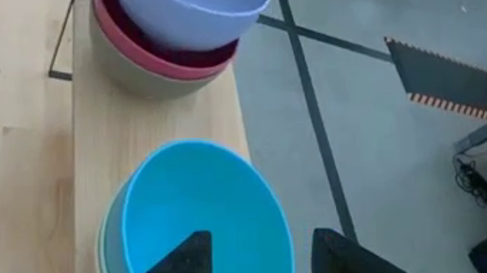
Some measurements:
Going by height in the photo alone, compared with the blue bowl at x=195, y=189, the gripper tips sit lower.
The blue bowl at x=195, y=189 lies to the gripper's left.
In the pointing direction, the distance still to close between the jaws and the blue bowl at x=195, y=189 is 9.6 inches.
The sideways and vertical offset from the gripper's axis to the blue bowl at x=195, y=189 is 1.0 inches to the left and 3.5 inches down.
